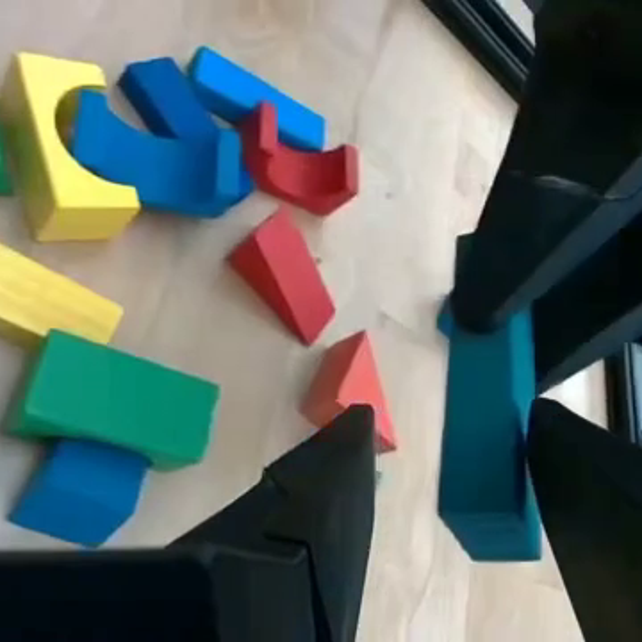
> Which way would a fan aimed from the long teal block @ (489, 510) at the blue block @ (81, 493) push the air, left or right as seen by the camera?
Left
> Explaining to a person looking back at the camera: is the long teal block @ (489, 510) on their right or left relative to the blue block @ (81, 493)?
Left
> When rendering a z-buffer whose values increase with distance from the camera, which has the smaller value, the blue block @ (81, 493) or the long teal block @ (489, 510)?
The long teal block
